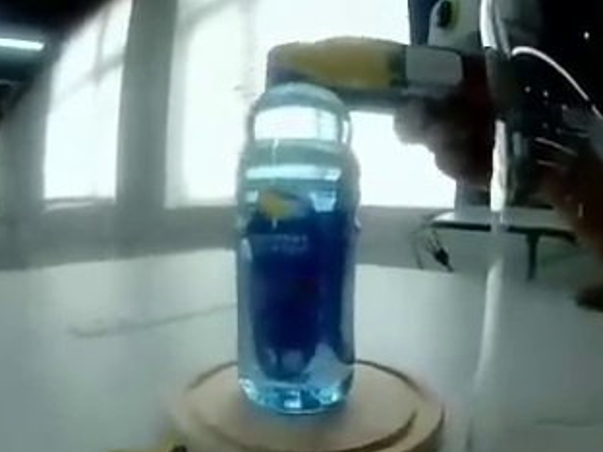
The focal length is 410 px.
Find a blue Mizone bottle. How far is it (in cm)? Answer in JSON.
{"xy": [298, 178], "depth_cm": 19.9}
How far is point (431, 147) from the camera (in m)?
0.250
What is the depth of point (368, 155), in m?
1.437
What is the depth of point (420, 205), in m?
1.348
